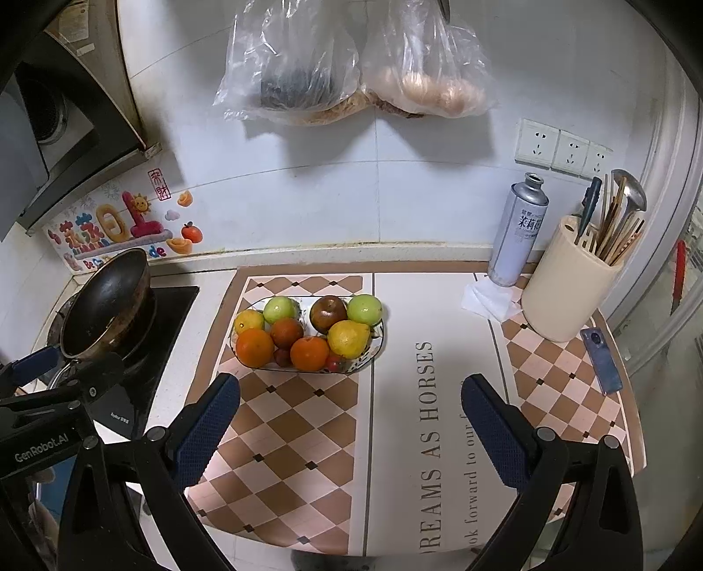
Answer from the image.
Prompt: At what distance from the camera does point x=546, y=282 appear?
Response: Roughly 15.1 inches from the viewpoint.

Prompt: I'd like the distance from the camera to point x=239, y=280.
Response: Roughly 23.6 inches.

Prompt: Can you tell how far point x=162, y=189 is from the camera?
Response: 18.2 inches from the camera.

